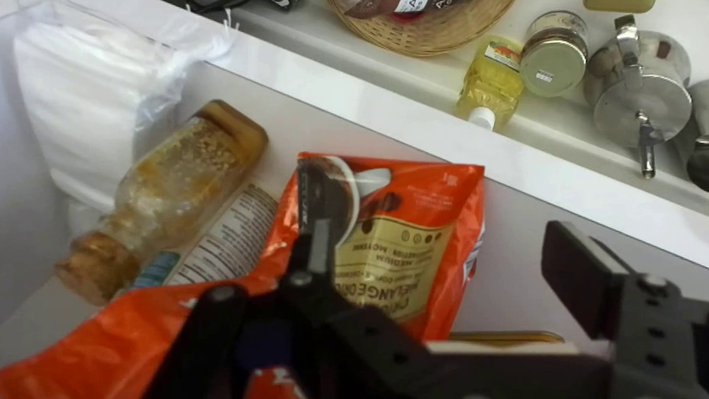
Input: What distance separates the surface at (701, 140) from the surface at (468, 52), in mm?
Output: 306 millimeters
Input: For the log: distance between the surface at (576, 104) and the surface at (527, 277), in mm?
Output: 467 millimeters
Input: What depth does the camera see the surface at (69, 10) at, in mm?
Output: 260 millimeters
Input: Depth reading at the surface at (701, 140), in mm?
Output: 536 millimeters
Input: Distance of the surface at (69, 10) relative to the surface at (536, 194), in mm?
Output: 274 millimeters
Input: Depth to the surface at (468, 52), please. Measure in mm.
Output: 661 millimeters
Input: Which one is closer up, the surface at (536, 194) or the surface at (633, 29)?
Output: The surface at (536, 194)
